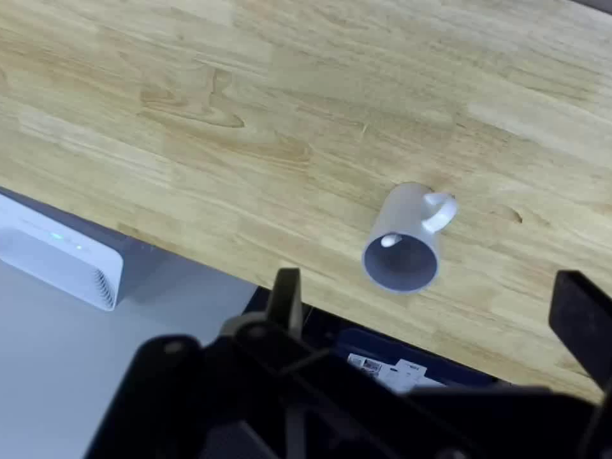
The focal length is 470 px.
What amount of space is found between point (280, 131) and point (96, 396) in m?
0.910

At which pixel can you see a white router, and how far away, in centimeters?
[55, 248], 120.2 centimeters

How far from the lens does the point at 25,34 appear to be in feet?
2.097

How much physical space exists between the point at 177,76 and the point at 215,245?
0.861 feet

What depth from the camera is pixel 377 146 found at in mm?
572

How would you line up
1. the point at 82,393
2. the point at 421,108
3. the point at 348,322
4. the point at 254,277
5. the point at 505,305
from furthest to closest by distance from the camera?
the point at 82,393, the point at 348,322, the point at 254,277, the point at 505,305, the point at 421,108

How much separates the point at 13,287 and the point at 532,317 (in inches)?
50.34

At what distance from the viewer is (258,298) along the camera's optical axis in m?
1.471

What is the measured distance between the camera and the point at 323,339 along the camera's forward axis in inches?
47.47

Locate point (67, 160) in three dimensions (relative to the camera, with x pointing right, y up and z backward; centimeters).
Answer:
(-36.0, 10.5, -74.0)

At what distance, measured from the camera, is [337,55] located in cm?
52.7

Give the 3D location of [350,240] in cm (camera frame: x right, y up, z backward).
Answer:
(6.4, -1.6, -66.3)

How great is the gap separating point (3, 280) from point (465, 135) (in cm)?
128.8

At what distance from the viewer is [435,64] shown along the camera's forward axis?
0.500m

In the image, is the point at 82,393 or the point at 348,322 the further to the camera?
the point at 82,393

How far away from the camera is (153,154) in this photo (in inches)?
26.93

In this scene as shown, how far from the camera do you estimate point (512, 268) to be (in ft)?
2.002

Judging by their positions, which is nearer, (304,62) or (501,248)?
(304,62)
